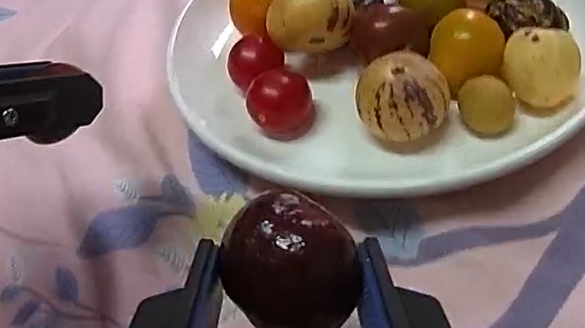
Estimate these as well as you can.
### Give three numbers, x, y, z, in centimetres: the position of the plum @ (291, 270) relative to the camera, with axes x right, y down, z forward.
(0.0, 3.0, 10.5)

